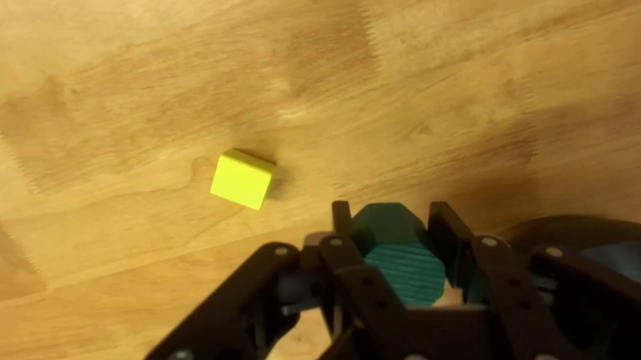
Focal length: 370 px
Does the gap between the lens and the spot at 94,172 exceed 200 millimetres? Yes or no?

Yes.

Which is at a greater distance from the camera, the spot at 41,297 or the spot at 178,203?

spot at 41,297

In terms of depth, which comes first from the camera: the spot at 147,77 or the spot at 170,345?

spot at 170,345

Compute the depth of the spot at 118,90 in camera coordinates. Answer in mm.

247

